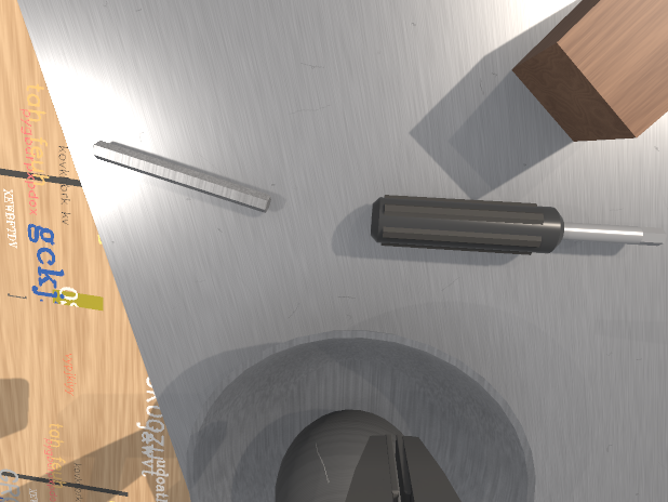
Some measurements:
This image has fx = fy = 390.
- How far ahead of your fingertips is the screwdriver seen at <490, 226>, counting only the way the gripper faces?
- Roughly 72 millimeters.
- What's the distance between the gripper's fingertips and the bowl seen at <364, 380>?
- Around 100 millimeters, I'd say.
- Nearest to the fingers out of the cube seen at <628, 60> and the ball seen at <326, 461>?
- Should be the ball.
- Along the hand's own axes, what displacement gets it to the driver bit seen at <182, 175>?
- Move the gripper 88 millimeters left, 64 millimeters up and 89 millimeters forward.
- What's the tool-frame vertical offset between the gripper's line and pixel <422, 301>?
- Go 4 millimeters up.
